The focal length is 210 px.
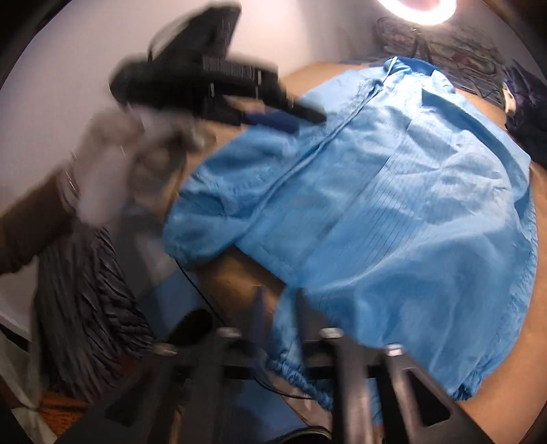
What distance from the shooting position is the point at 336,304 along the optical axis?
5.74 inches

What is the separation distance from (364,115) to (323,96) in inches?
4.59

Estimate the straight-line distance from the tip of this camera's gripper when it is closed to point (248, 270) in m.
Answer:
0.07

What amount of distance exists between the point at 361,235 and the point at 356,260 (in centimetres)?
2.5

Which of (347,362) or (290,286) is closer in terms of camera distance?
(347,362)

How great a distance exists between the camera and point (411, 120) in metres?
0.24

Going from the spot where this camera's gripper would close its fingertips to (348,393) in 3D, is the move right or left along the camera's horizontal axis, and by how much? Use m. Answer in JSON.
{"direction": "right", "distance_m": 0.022}

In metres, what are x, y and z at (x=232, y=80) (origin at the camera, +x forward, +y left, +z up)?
(0.099, 0.024, 0.093)

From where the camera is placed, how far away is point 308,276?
16.9cm

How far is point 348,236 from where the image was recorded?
175 millimetres

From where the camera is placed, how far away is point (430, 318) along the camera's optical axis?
11.4cm

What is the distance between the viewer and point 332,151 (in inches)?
9.61

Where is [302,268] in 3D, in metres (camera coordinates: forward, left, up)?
(0.174, -0.025, -0.028)

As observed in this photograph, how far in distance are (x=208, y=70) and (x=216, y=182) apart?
18.4 centimetres

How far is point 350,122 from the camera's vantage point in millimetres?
269

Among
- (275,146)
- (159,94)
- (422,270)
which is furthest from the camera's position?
(275,146)

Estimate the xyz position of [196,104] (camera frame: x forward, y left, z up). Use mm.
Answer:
(100, 45, 77)

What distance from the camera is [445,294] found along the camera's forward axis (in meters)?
0.12

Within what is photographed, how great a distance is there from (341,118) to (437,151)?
0.16 metres

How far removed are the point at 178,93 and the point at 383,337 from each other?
0.21 m

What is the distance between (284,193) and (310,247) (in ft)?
0.24

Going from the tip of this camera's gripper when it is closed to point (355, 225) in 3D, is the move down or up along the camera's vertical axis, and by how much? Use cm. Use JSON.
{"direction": "up", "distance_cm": 4.6}

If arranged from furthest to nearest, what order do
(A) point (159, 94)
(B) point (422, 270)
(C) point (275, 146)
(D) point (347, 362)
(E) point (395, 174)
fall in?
(C) point (275, 146)
(E) point (395, 174)
(B) point (422, 270)
(A) point (159, 94)
(D) point (347, 362)

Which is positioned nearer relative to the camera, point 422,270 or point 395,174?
point 422,270

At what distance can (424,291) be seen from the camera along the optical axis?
0.414ft

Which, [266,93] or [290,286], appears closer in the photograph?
[266,93]

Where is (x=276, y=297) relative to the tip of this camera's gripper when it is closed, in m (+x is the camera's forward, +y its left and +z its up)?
(0.044, -0.002, -0.016)
